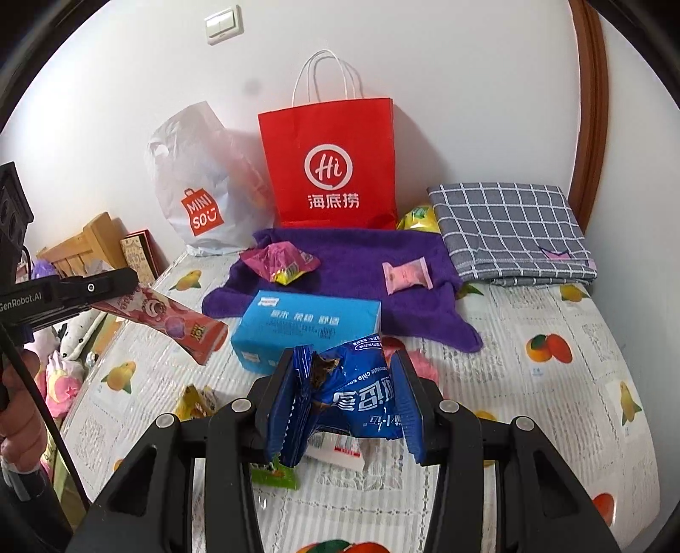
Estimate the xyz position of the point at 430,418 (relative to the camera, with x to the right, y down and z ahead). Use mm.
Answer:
(26, 39, 70)

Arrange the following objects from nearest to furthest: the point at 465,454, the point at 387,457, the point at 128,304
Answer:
1. the point at 465,454
2. the point at 128,304
3. the point at 387,457

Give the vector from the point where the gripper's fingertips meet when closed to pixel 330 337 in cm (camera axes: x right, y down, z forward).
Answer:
(-1.6, 1.0, 12.7)

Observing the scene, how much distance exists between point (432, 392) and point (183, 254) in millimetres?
658

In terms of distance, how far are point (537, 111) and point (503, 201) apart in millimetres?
240

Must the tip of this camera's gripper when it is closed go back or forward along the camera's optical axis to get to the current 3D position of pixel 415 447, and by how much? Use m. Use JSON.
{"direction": "back", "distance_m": 0.064}

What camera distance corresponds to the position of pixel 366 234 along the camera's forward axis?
473 mm

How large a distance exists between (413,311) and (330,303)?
100mm

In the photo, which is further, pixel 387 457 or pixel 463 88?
pixel 463 88

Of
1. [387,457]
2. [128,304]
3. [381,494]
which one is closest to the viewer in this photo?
[128,304]

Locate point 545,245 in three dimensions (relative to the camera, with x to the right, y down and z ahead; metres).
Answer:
(0.387, -0.085, 0.393)

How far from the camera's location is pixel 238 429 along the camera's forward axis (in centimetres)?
6.4

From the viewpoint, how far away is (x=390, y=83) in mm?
384

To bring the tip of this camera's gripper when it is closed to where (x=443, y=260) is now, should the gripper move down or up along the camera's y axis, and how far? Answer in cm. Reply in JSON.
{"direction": "up", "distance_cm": 8.3}

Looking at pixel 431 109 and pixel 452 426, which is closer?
pixel 452 426

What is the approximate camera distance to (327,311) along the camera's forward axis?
28.2cm

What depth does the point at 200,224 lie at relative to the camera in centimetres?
47.3

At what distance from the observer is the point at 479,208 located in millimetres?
447

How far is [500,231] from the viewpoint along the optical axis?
420mm

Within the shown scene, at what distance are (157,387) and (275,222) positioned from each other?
0.392 meters

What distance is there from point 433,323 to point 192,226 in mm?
499

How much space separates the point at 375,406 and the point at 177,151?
49.6 centimetres

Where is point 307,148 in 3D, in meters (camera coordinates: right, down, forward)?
(-0.064, -0.240, 0.396)

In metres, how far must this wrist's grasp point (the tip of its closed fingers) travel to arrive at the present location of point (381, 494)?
0.155

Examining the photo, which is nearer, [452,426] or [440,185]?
[452,426]

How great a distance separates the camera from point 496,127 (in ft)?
1.315

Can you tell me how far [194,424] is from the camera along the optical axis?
0.068m
